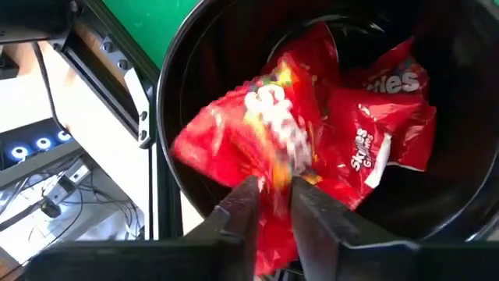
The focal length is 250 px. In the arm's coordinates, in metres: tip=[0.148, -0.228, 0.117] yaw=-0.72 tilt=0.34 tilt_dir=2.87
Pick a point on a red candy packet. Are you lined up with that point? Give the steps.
Red candy packet: pixel (233, 133)
Spot straight below the gripper: (275, 187)
Offset right in the image ≈ -0.019 m
Offset up in the image ≈ 0.022 m
Image right, in the arm's axes = (cos(yaw), sin(yaw)) = (cos(-0.72), sin(-0.72)) = (0.752, -0.659)
Image up, in the arm's axes = (-sin(yaw), cos(yaw)) = (0.659, 0.752)
Move = offset right × image right + offset up × image up = -0.019 × (0.752, -0.659) + 0.022 × (0.659, 0.752) = (0.000, 0.029) m
New position = tip + move = (0.148, -0.228) + (0.000, 0.029) = (0.148, -0.199) m
Distance to move = √(0.000² + 0.029²) = 0.029 m
Lined up (within 0.02 m)? 0.029 ≥ 0.02, so no
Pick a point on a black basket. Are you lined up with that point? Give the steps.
Black basket: pixel (437, 194)
Spot straight below the gripper: (275, 187)
Offset right in the image ≈ 0.070 m
Offset up in the image ≈ -0.007 m
Image right, in the arm's axes = (cos(yaw), sin(yaw)) = (cos(-0.72), sin(-0.72)) = (0.752, -0.659)
Image up, in the arm's axes = (-sin(yaw), cos(yaw)) = (0.659, 0.752)
Move = offset right × image right + offset up × image up = 0.070 × (0.752, -0.659) + (-0.007) × (0.659, 0.752) = (0.048, -0.051) m
New position = tip + move = (0.148, -0.228) + (0.048, -0.051) = (0.196, -0.279) m
Distance to move = √(0.048² + (-0.051)²) = 0.070 m
Lined up (within 0.02 m)? 0.070 ≥ 0.02, so no
